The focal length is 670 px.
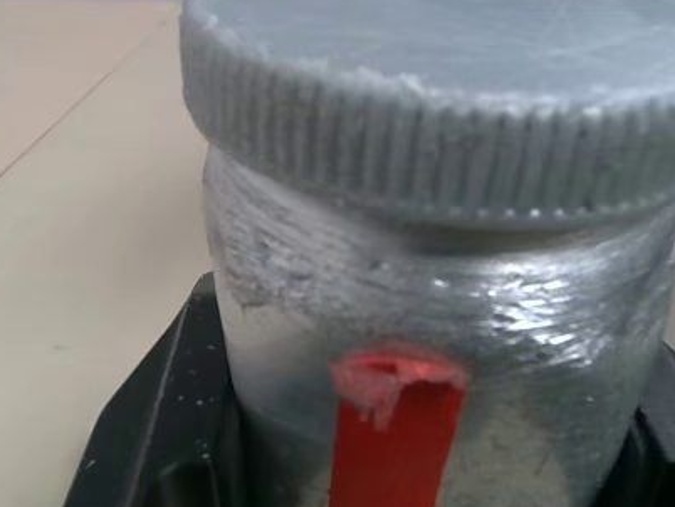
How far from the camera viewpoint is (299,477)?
0.062m

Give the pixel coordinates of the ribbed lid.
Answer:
(462, 67)

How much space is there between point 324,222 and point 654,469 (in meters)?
0.039

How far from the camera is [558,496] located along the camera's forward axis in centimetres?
6.2

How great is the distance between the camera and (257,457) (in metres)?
0.066

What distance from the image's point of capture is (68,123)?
15.09 inches

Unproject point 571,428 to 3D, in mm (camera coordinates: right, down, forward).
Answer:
(20, 15, 58)

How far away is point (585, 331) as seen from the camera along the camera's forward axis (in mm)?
55

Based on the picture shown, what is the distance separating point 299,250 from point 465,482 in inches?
0.99

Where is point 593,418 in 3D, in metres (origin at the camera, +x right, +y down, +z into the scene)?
(0.022, 0.015, 0.059)

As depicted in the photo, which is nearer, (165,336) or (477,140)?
(477,140)

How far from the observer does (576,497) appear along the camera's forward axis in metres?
0.064

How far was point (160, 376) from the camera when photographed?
0.219 ft

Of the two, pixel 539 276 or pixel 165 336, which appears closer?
pixel 539 276

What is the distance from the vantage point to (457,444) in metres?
0.057
